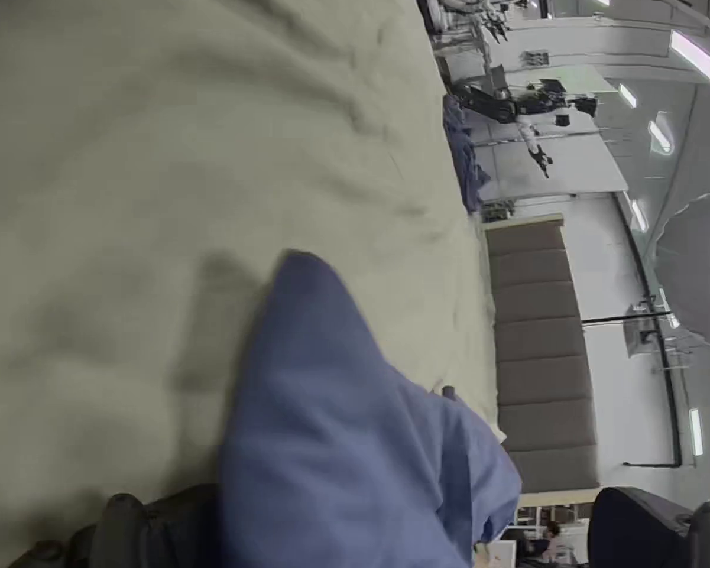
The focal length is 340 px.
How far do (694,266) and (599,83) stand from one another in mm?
3154

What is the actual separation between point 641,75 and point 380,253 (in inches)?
290.84

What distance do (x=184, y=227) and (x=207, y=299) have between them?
22mm

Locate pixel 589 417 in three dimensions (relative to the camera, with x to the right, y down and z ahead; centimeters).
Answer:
(77.2, 43.5, 86.5)

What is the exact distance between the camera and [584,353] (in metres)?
0.98

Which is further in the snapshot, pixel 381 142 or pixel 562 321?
pixel 562 321

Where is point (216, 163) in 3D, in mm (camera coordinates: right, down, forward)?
(-46, -40, 102)

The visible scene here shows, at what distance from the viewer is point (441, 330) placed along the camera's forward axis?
1.228 ft

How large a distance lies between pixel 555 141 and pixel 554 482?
3.44 m

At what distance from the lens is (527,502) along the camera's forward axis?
83.6 cm

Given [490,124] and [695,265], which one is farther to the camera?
[490,124]

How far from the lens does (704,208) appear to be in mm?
1019

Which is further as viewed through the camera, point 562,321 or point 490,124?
point 490,124

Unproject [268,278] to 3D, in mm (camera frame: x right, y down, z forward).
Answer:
(-31, -3, 121)

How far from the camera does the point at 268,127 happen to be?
0.13m

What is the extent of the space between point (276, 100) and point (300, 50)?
0.148 feet

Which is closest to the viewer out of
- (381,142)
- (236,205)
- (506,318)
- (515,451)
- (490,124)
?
(236,205)

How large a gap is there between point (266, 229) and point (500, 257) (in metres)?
1.37

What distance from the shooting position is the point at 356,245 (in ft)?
0.64

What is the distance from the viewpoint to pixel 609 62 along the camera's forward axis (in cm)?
401.5

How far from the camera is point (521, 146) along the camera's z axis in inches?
124.61

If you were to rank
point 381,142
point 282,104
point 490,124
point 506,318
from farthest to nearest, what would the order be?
point 490,124 > point 506,318 > point 381,142 > point 282,104

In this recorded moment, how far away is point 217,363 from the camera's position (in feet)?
0.31
